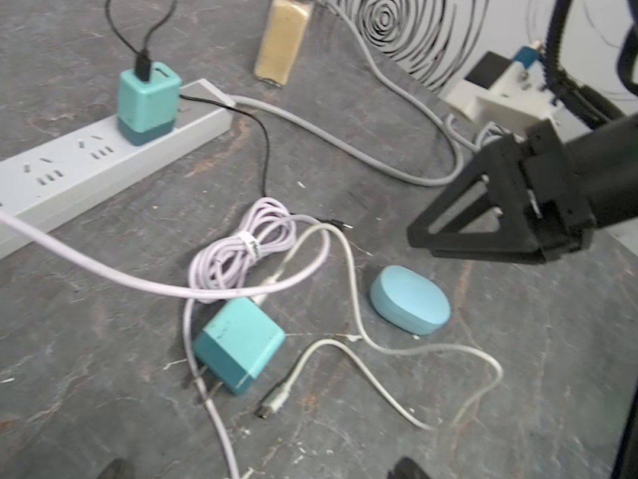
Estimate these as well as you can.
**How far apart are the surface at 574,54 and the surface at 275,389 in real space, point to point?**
Somewhere around 21.9 in.

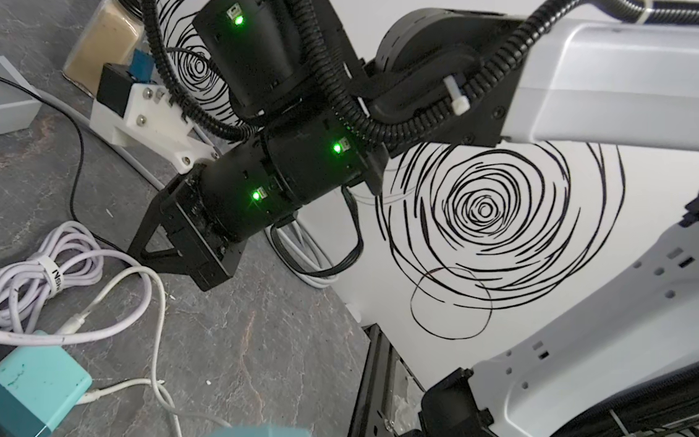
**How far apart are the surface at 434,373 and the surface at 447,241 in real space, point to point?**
Somewhere around 8.4 in.

